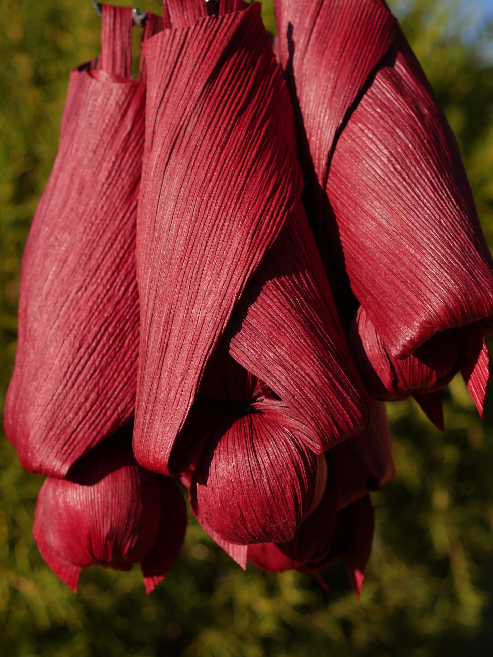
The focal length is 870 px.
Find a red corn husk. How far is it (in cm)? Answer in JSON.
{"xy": [83, 268], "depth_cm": 21.8}
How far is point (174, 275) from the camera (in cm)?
20.1
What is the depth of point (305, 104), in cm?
21.8
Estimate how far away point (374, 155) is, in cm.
20.7
